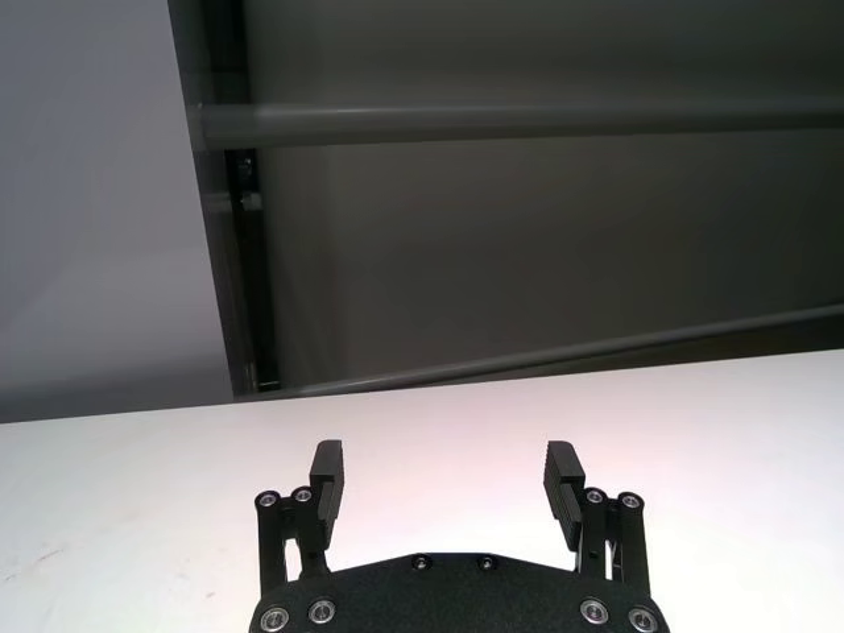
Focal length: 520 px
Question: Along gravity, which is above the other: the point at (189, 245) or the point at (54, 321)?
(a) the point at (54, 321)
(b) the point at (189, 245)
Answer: (b)

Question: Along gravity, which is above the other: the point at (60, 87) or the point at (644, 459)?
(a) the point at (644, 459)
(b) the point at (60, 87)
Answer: (b)

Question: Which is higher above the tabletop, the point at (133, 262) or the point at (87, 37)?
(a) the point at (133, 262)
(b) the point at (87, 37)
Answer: (b)

